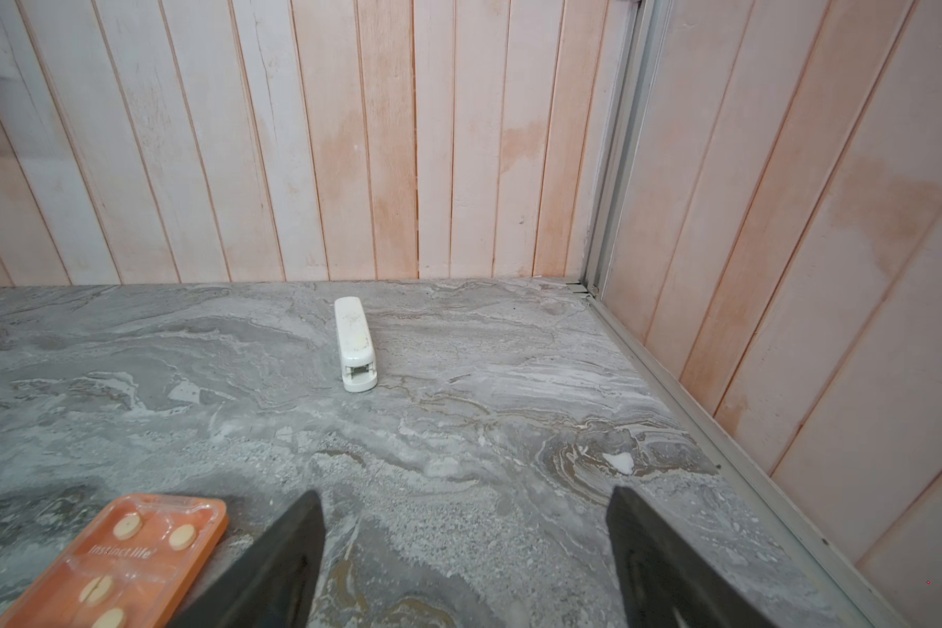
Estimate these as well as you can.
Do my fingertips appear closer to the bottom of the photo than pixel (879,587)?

No.

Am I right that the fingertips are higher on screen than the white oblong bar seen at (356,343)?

No.

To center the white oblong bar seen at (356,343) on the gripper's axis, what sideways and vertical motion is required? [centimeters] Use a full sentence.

The in-plane displacement from the gripper axis to the white oblong bar seen at (356,343) amounts to 10.5 centimeters to the left and 7.9 centimeters down.

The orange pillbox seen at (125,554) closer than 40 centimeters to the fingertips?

Yes

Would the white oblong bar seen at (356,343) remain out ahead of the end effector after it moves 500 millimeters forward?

No

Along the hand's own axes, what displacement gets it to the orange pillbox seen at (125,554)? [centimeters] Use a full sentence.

The hand-frame displacement from the fingertips to the orange pillbox seen at (125,554) is 18.0 centimeters to the left, 10.0 centimeters down and 4.6 centimeters forward.

